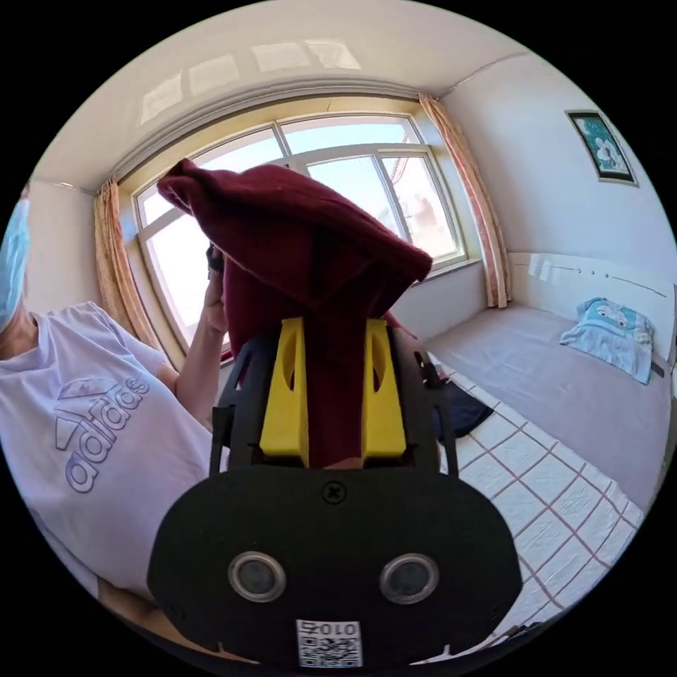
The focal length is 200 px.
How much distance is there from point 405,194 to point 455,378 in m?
1.614

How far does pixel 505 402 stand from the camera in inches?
29.36

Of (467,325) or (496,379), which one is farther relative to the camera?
(467,325)

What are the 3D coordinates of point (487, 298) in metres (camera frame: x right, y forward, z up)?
(1.440, 1.575, 0.443)

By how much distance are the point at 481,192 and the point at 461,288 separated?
3.125 ft

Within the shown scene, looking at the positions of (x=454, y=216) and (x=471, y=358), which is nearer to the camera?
(x=471, y=358)

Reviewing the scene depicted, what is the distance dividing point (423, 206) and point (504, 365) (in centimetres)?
154.5

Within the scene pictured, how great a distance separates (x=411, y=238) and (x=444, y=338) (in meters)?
0.899

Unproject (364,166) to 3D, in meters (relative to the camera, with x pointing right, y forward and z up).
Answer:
(0.209, 1.269, 1.508)

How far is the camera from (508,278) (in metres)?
1.406

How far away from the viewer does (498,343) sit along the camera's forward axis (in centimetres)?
113.0

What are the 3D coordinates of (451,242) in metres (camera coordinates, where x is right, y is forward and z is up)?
(1.134, 1.657, 1.023)

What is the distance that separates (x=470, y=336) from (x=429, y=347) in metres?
0.348

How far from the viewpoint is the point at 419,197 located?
4.833ft

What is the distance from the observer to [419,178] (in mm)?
1420

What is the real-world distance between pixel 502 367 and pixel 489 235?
1197 mm

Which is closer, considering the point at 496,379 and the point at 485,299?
the point at 496,379

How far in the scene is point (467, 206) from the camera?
1.373m

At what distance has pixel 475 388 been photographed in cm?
90.9

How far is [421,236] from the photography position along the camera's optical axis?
156.9 centimetres

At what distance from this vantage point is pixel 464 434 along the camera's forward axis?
713 mm
